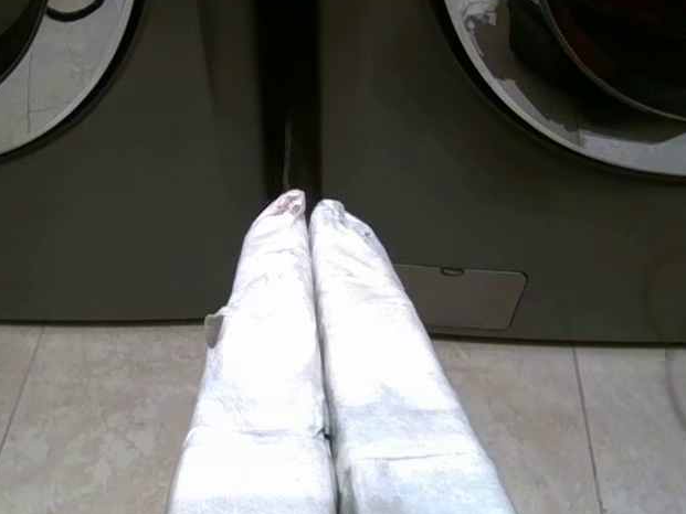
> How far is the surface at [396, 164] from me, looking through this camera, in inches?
Approximately 27.4 in.
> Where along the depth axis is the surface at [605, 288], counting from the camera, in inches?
Roughly 32.7 in from the viewpoint.
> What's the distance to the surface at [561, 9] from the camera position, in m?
Looks like 0.566 m.
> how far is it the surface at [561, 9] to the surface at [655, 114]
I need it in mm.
Approximately 127 mm.
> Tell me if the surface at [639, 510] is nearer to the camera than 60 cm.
No.
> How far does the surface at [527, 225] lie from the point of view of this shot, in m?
0.751 m from the camera.
